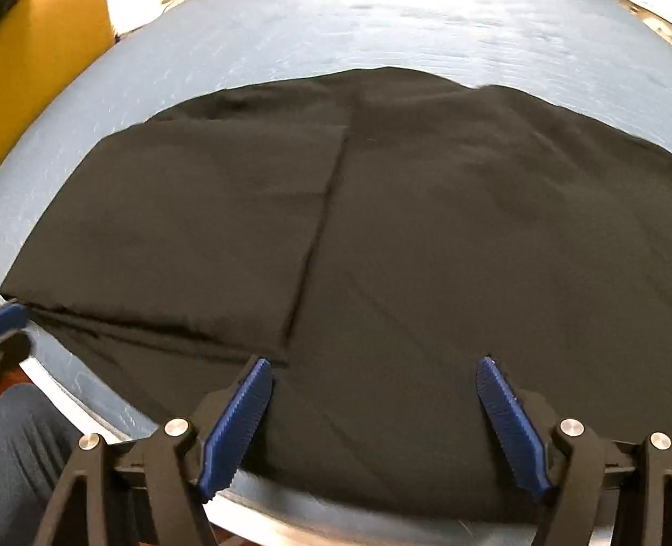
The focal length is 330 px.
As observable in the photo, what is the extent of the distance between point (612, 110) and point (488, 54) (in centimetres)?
14.8

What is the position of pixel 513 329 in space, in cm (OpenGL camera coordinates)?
(7.7, -2.5, -13.0)

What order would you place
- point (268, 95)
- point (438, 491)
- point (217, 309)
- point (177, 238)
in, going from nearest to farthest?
point (438, 491) → point (217, 309) → point (177, 238) → point (268, 95)

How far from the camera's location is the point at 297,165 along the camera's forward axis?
200mm

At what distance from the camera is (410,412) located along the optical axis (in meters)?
0.12

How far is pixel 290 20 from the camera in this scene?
407mm

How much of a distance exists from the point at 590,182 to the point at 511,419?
6.39 inches

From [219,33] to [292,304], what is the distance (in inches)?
21.42

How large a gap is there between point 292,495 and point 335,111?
23.3 centimetres

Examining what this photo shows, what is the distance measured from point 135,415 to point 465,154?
0.797 ft

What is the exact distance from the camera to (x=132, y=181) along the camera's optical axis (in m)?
0.23

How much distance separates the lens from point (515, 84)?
0.799ft

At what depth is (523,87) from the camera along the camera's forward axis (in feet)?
0.79

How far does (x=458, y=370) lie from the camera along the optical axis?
12.7 cm

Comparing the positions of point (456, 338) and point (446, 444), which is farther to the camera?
point (456, 338)

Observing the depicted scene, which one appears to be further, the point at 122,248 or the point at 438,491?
the point at 122,248

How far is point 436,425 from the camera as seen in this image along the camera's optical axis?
0.383ft

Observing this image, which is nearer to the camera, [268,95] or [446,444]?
[446,444]

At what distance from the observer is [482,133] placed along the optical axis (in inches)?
7.04

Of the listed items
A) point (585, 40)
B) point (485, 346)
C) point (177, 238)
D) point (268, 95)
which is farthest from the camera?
point (585, 40)

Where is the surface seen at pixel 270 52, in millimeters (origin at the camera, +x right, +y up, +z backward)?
(-88, 266, -338)

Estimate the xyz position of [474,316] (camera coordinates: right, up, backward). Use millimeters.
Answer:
(60, -19, -136)

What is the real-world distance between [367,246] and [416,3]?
49.8 cm
